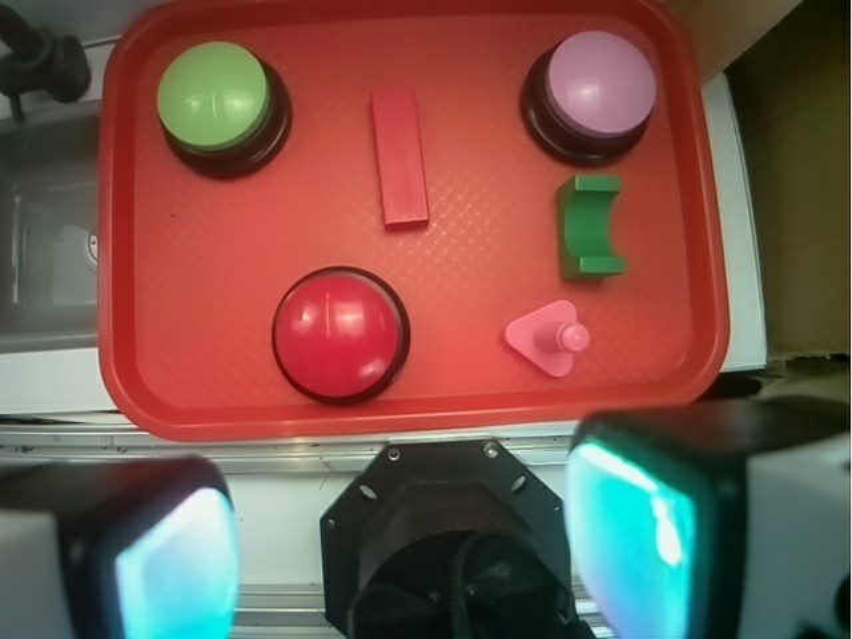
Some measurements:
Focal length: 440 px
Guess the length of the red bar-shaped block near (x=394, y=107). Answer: roughly 94 mm
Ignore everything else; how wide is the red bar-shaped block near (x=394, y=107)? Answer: roughly 28 mm
